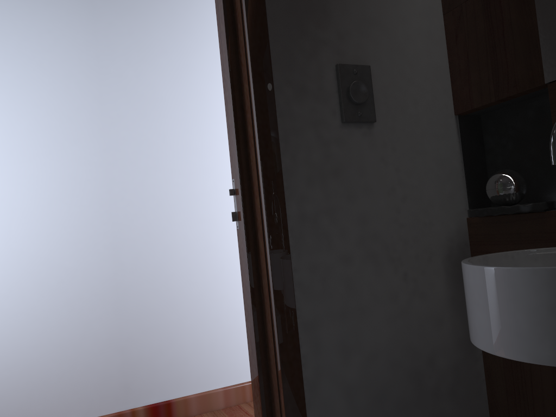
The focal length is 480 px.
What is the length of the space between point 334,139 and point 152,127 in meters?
1.65

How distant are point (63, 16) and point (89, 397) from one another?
6.54ft

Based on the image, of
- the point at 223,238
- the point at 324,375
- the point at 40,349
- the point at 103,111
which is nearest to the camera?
the point at 324,375

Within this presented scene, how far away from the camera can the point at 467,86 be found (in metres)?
1.44

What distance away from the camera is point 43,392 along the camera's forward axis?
2.37 meters

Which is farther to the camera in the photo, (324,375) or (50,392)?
(50,392)

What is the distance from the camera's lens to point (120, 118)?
2627 millimetres

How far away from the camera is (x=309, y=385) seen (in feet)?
4.01

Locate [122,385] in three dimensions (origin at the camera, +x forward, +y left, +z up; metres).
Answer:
(2.52, 0.81, -0.93)

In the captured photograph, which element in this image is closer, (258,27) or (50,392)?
(258,27)

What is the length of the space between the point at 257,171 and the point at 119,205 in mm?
1574

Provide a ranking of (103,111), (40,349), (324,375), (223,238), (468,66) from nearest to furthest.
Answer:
(324,375) → (468,66) → (40,349) → (103,111) → (223,238)

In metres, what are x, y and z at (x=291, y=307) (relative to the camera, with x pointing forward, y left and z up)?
(1.22, -0.03, -0.25)

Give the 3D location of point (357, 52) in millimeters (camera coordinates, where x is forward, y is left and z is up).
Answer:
(1364, -225, 442)

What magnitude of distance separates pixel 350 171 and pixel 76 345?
6.05ft

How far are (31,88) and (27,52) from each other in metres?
0.19

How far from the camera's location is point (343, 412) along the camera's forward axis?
1254 millimetres

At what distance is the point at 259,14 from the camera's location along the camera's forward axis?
1.25 metres

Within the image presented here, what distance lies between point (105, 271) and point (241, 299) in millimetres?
779

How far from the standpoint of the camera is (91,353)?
97.4 inches

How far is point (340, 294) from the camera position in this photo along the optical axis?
1.28 meters

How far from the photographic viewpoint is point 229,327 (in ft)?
9.11

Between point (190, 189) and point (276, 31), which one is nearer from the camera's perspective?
point (276, 31)
